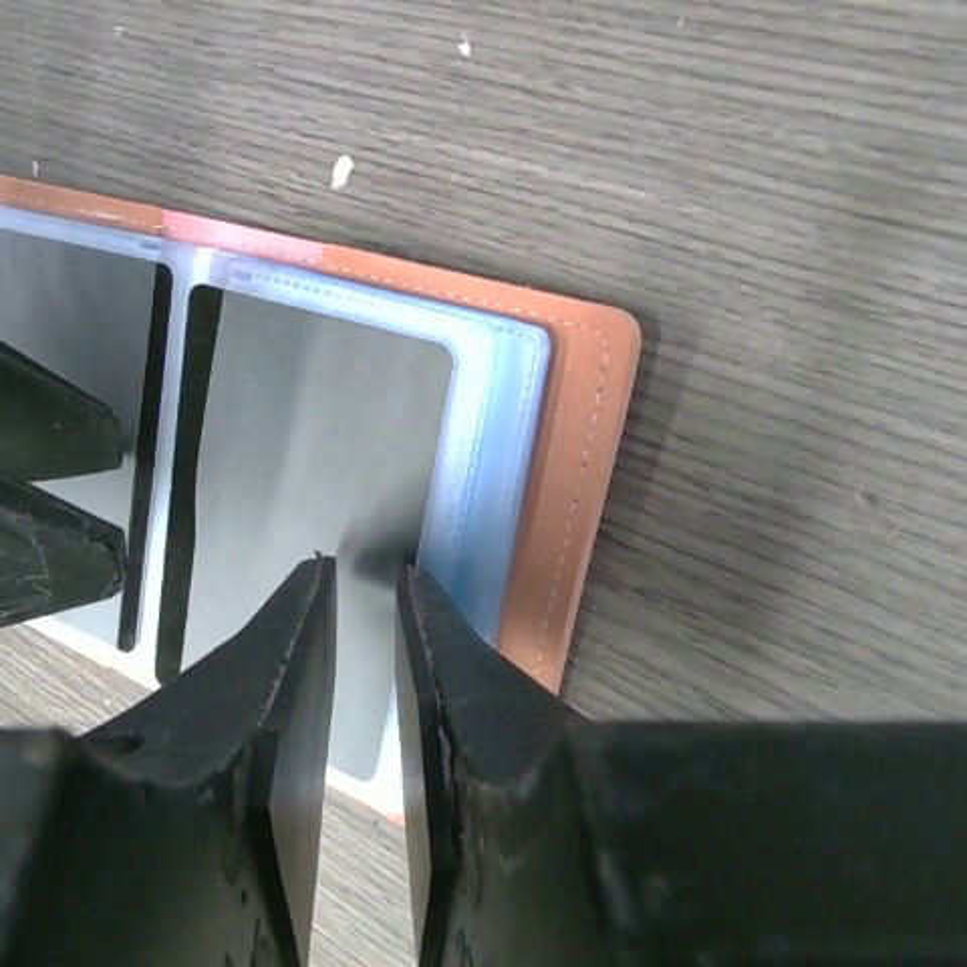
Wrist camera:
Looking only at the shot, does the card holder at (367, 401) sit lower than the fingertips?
no
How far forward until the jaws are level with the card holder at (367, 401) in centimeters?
roughly 2.6 cm
